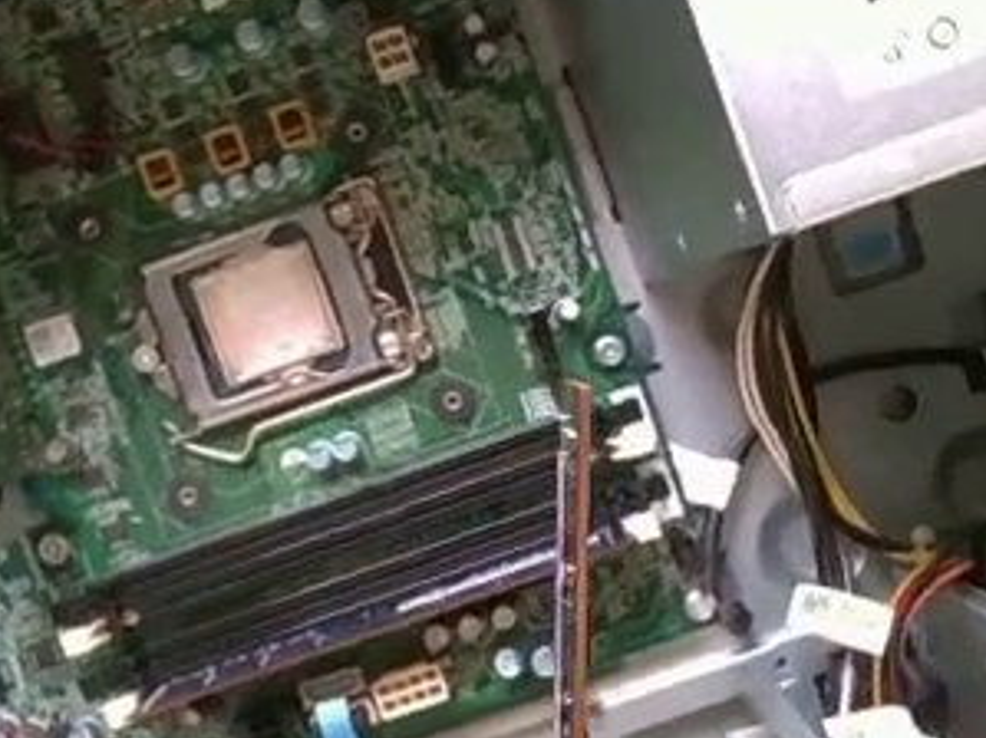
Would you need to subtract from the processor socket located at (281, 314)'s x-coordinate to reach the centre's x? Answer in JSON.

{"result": "no"}

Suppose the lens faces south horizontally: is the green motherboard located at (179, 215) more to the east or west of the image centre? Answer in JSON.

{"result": "east"}

